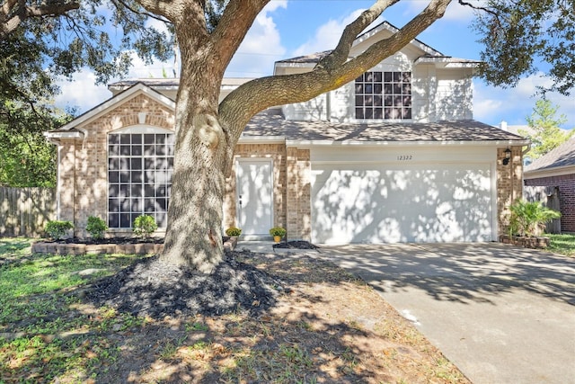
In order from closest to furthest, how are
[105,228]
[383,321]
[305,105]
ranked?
[383,321] → [105,228] → [305,105]

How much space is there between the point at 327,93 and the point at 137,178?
6583mm

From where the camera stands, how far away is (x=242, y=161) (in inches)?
423

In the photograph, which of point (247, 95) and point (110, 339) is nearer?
point (110, 339)

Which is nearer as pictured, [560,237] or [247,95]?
[247,95]

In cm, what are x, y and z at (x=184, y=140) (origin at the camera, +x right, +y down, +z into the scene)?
(-141, -70, 480)

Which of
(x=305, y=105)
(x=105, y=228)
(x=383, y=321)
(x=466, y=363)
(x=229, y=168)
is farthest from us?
(x=305, y=105)

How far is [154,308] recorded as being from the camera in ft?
12.4

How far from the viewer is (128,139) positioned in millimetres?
10484

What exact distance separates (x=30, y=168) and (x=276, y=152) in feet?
50.4

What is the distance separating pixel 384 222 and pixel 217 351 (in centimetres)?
832

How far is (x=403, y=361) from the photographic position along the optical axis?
3.10 meters

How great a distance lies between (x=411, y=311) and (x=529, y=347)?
127 cm

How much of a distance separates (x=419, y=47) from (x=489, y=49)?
2.03 metres

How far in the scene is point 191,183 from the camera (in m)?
4.67

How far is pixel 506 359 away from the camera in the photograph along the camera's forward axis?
10.4 ft

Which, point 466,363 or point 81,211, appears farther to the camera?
point 81,211

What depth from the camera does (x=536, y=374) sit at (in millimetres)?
2912

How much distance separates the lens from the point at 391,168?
34.8ft

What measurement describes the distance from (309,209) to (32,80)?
10244 millimetres

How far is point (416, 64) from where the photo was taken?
38.5 ft

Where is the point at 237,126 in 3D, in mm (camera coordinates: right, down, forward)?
(-737, -969, 5168)

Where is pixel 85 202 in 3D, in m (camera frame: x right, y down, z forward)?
(-5.93, 0.32, 10.28)
